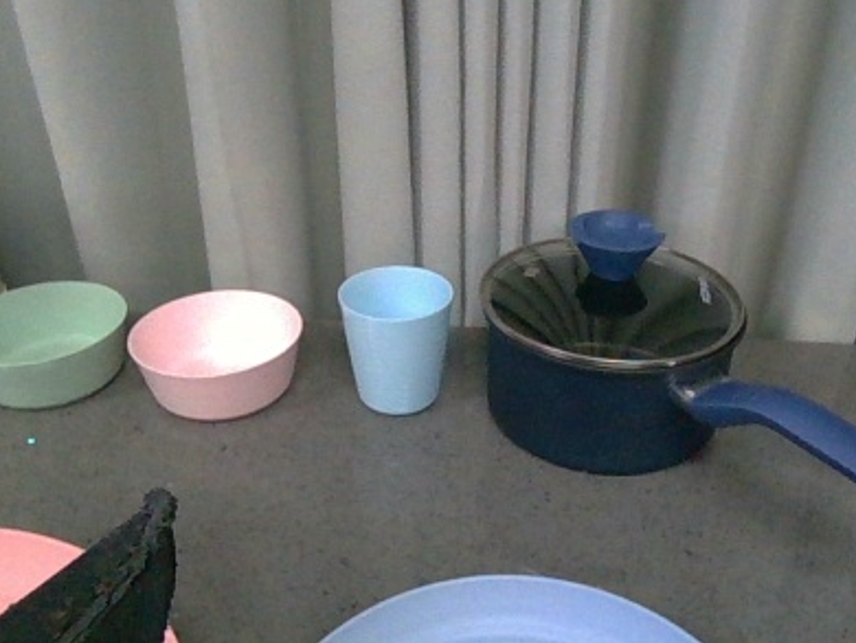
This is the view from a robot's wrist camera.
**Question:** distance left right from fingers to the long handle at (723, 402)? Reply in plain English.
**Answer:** 0.135 meters to the right to line up with the long handle at (723, 402).

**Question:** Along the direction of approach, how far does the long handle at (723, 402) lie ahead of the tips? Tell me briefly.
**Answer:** 0.316 meters or so.

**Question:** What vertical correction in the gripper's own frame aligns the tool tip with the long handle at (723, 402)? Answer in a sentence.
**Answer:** The TCP, moving up or down in gripper coordinates to center on the long handle at (723, 402), needs to go 0.197 meters down.

